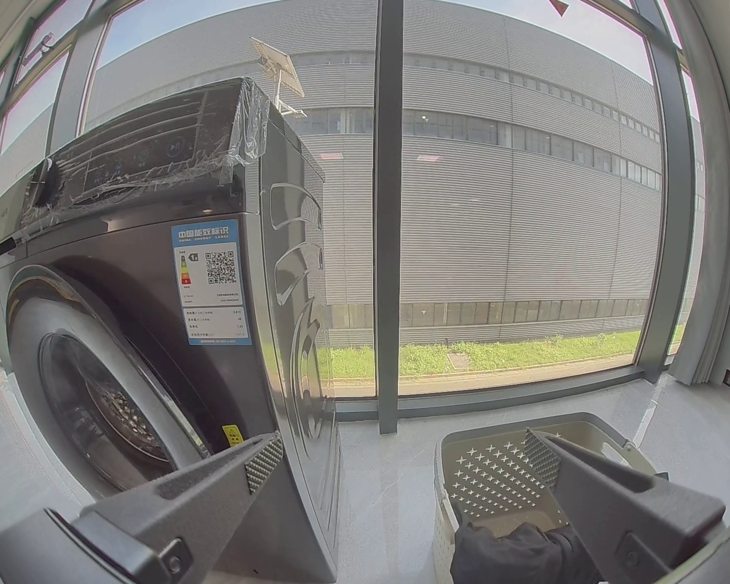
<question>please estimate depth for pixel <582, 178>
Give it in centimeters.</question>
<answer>77.6 centimeters.</answer>
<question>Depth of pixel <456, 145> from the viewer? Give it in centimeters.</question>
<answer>77.1 centimeters.</answer>
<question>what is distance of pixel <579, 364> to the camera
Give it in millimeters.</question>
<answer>976 millimeters.</answer>
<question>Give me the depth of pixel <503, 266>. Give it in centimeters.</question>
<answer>87.1 centimeters.</answer>
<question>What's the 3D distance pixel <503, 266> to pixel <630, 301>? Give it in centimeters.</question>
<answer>82.8 centimeters.</answer>
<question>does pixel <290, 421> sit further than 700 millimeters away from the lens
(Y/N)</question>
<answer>N.</answer>
